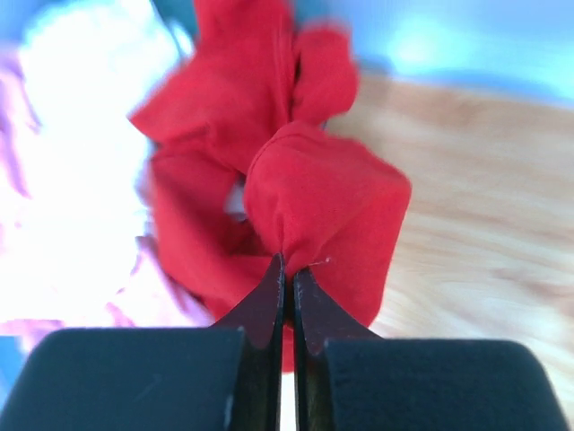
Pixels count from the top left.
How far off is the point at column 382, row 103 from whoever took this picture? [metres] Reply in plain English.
The point at column 382, row 103 appears at a camera distance of 0.294 metres.

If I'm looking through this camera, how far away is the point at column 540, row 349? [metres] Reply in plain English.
In camera coordinates, the point at column 540, row 349 has a depth of 0.261 metres.

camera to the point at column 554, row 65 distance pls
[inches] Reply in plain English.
Relative to the camera, the point at column 554, row 65 sits at a depth of 9.8 inches.

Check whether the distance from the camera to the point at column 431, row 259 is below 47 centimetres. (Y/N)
Y

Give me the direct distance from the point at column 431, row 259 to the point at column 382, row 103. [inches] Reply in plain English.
A string stretched from the point at column 431, row 259 to the point at column 382, row 103 would measure 5.3 inches.

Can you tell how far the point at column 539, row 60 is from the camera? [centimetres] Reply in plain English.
Along the camera's viewing axis, the point at column 539, row 60 is 24.9 centimetres out.

